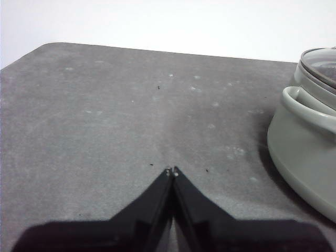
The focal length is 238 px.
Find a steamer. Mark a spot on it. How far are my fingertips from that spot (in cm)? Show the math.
Where the fingertips would meet: pixel (171, 174), depth ≈ 13.3 cm
Steamer: pixel (304, 152), depth ≈ 24.7 cm
Ahead = object depth − fingertip depth = 24.7 − 13.3 = 11.4 cm
Right of the fingertips ≈ 13.7 cm
Down from the fingertips ≈ 0.0 cm
Straight-line distance = √(ahead² + right² + down²) = √(11.4² + 13.7² + 0.0²) = 17.8 cm
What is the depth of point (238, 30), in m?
0.727
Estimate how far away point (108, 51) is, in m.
0.696
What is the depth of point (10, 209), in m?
0.238
